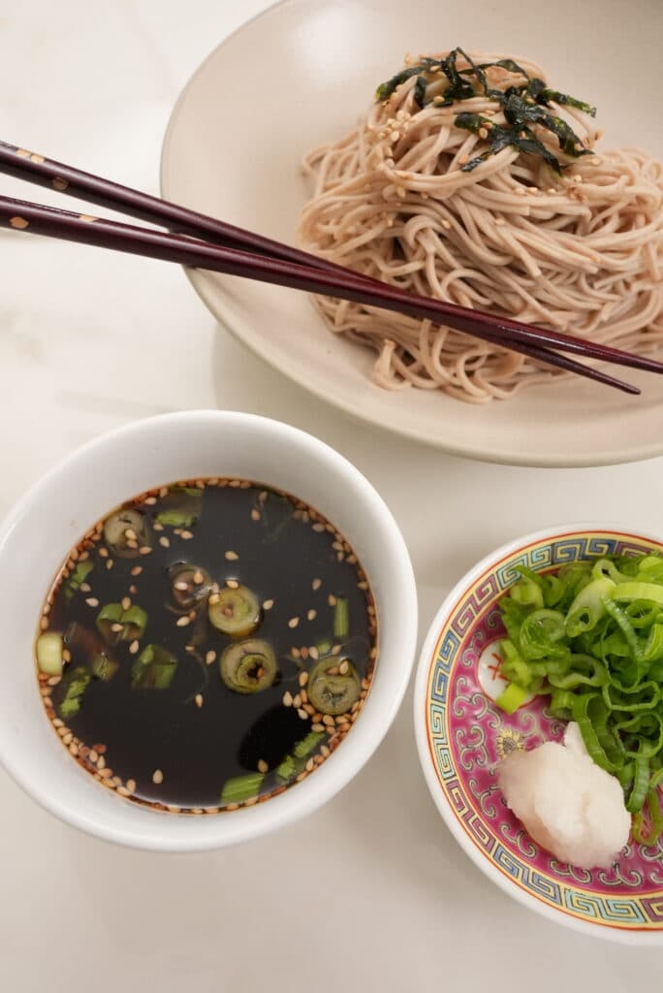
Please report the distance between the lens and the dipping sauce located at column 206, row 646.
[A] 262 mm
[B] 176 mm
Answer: [A] 262 mm
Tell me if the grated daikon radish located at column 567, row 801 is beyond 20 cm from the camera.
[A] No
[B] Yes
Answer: [B] Yes
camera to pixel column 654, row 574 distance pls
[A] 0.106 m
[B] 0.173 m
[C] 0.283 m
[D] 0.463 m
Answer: [C] 0.283 m
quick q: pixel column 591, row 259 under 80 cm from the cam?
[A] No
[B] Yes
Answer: [B] Yes
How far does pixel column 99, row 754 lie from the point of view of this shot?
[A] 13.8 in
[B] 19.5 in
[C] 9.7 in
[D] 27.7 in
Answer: [C] 9.7 in
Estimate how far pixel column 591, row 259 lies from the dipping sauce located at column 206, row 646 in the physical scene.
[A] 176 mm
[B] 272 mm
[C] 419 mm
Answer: [A] 176 mm
